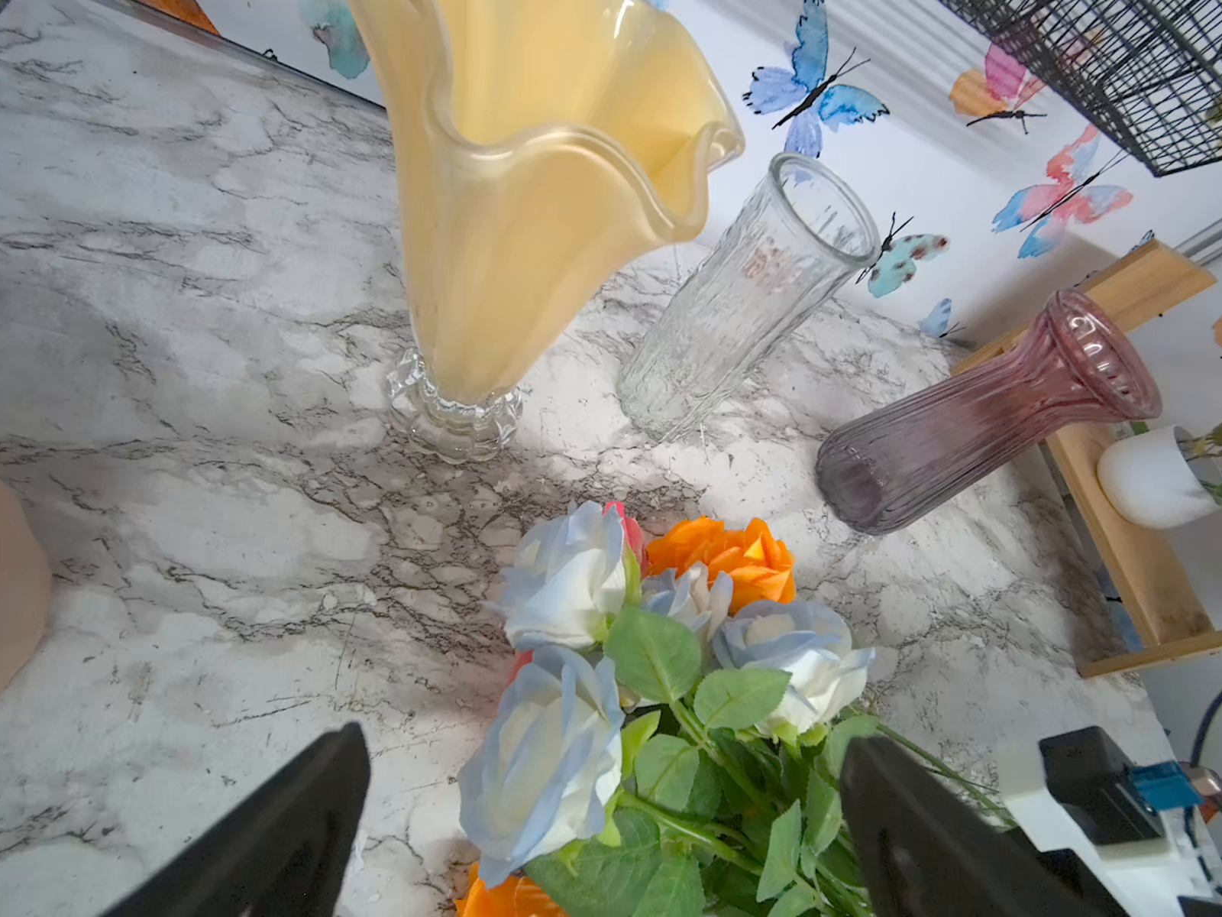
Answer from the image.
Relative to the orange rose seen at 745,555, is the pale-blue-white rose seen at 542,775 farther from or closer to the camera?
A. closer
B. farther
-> A. closer
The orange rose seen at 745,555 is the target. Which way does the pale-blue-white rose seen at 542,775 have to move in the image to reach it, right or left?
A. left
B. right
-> B. right
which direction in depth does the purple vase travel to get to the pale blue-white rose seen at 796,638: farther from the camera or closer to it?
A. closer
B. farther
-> A. closer
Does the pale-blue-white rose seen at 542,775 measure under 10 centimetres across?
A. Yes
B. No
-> A. Yes
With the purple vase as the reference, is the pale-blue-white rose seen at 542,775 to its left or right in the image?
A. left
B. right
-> A. left
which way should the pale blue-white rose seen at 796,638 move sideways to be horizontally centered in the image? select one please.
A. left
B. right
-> A. left
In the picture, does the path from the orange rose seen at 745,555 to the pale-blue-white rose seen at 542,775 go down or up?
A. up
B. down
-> B. down
